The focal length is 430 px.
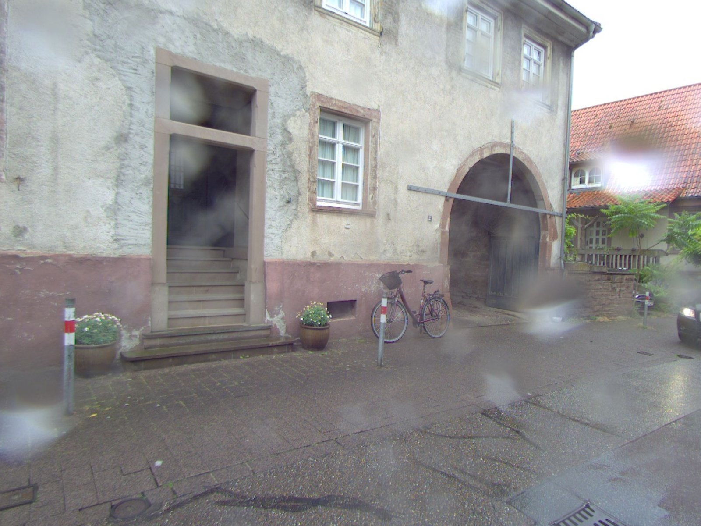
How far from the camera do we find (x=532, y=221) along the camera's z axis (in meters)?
11.0

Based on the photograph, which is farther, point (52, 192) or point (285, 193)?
point (285, 193)

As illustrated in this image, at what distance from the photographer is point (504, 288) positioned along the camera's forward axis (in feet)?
38.0

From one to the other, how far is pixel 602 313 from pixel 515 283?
2.86m

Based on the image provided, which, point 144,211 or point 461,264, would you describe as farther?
point 461,264

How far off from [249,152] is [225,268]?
191 cm

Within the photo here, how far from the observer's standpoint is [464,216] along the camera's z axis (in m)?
12.9

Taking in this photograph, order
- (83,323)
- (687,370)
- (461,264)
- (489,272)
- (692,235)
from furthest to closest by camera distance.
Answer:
1. (692,235)
2. (461,264)
3. (489,272)
4. (687,370)
5. (83,323)

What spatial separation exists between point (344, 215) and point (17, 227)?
167 inches

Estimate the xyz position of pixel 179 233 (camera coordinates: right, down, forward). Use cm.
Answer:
(-289, -47, 736)

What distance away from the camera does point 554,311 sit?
36.2 feet

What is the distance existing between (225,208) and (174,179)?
947 mm

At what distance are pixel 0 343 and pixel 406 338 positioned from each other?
5378 mm

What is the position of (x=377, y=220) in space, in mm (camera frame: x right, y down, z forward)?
(469, -712, 7478)

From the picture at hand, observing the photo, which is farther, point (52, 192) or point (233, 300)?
point (233, 300)

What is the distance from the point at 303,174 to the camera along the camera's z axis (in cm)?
661

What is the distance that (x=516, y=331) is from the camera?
27.9ft

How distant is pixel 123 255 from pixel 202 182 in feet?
9.01

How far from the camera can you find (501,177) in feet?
38.5

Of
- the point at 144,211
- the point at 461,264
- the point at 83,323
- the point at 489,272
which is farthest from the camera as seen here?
the point at 461,264

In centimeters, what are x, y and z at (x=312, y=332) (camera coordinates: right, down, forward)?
(-56, 97, 625)

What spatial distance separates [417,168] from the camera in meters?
8.01

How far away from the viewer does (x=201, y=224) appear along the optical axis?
7.58 m
